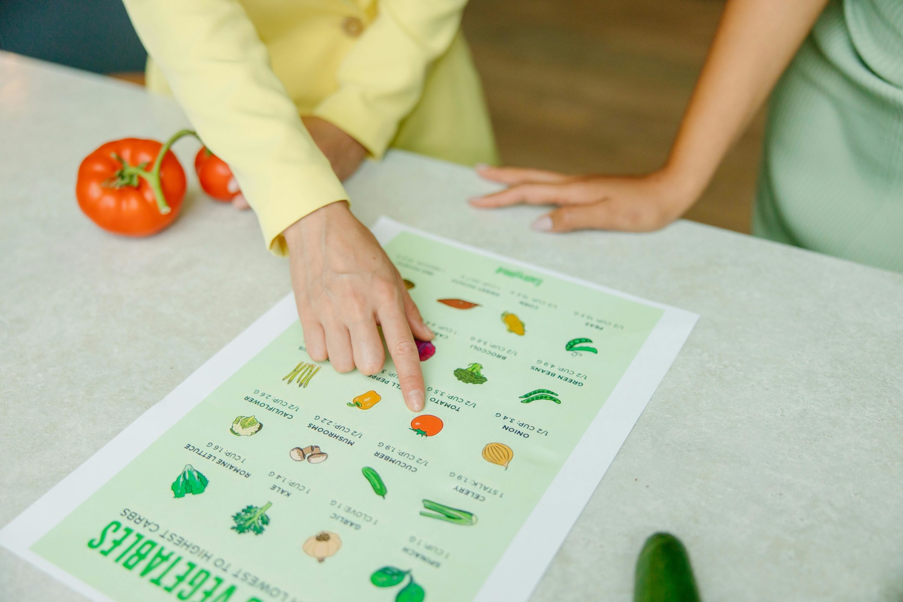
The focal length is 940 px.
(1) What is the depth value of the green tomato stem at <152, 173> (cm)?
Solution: 71.6
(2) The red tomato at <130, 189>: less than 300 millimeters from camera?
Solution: No
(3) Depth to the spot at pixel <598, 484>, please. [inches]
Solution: 22.0
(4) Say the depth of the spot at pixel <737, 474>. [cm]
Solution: 56.3
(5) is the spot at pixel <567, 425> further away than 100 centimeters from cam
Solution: No
